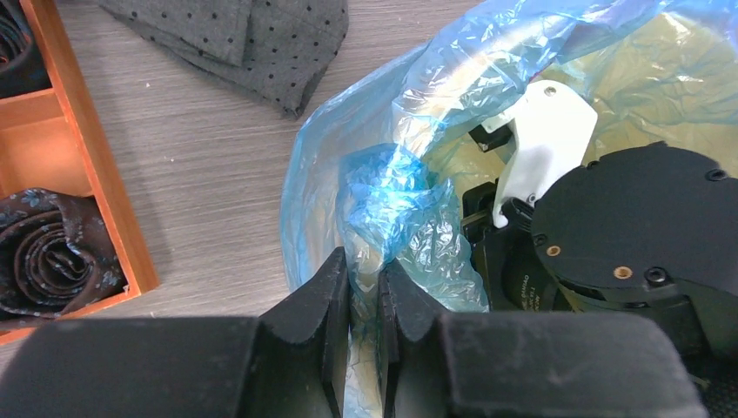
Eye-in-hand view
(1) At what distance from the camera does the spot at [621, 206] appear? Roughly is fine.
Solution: 12 centimetres.
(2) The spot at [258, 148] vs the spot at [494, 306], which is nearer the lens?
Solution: The spot at [494, 306].
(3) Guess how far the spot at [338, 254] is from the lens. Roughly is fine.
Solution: 13 centimetres.
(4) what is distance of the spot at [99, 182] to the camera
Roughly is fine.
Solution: 29 centimetres.
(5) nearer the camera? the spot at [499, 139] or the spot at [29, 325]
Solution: The spot at [499, 139].
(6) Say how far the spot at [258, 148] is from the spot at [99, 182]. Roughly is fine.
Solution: 13 centimetres.
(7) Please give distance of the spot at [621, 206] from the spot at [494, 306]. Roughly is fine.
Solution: 12 centimetres.
